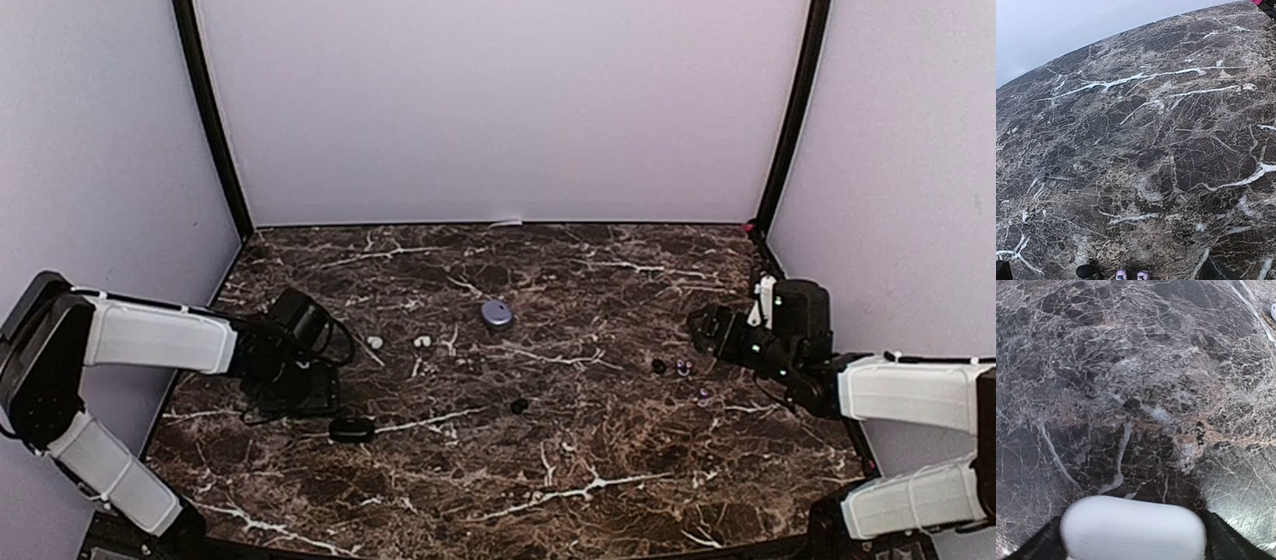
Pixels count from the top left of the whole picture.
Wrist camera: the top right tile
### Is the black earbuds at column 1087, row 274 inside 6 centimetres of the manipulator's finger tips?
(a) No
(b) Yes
a

